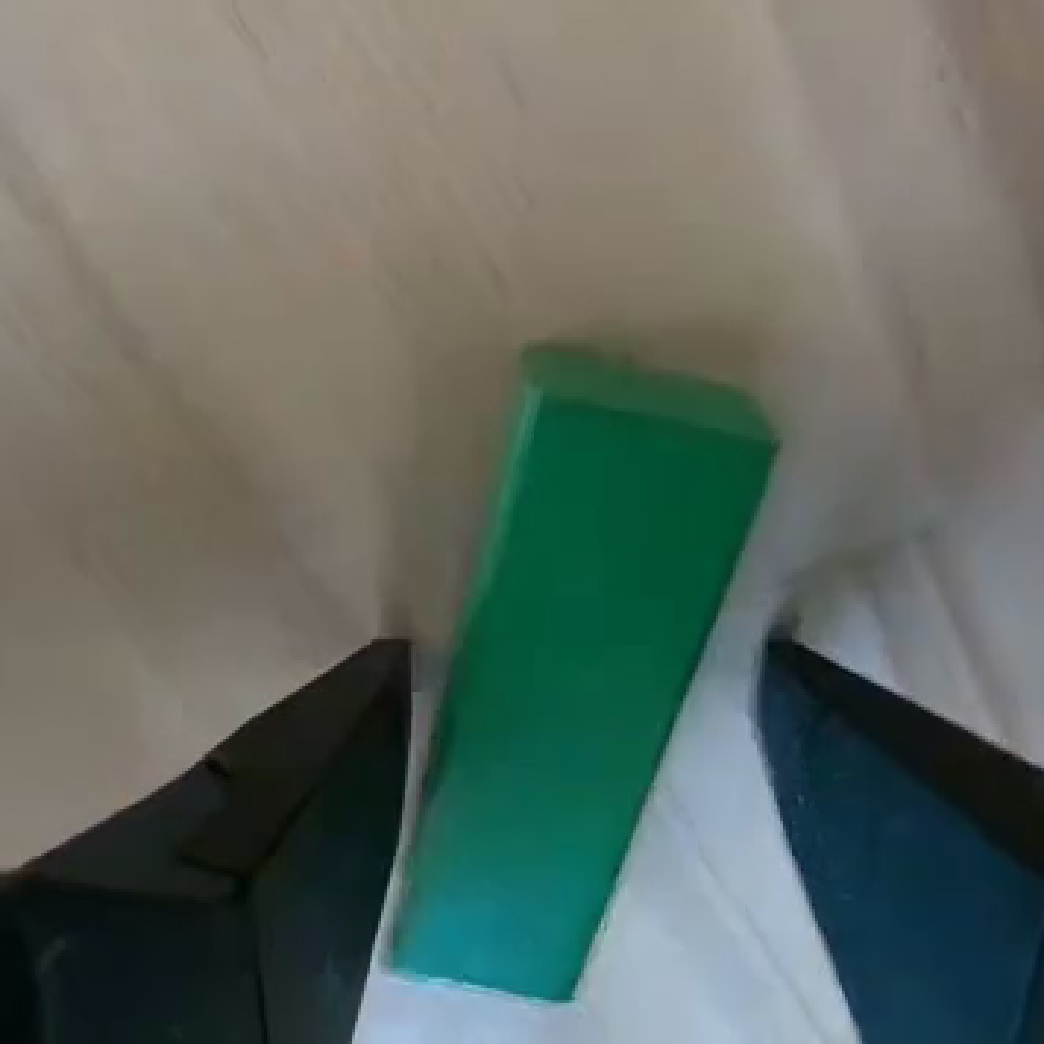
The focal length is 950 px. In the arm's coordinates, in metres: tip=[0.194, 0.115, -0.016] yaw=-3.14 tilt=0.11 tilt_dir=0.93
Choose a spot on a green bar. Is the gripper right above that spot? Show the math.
Green bar: at (582, 664)
Spot straight below the gripper: (603, 690)
Error right in the picture ≈ -0.003 m
Error up in the picture ≈ 0.012 m
Picture right, in the arm's axes = (cos(yaw), sin(yaw)) = (cos(-3.14), sin(-3.14)) = (-1.000, -0.002)
Picture up, in the arm's axes = (-sin(yaw), cos(yaw)) = (0.002, -1.000)
Move = error right × picture right + error up × picture up = -0.003 × (-1.000, -0.002) + 0.012 × (0.002, -1.000) = (0.003, -0.012) m
Target = tip + move = (0.194, 0.115) + (0.003, -0.012) = (0.197, 0.103) m
Distance to move = √(0.003² + (-0.012)²) = 0.012 m
Lined up (within 0.02 m)? 0.012 < 0.02, so yes
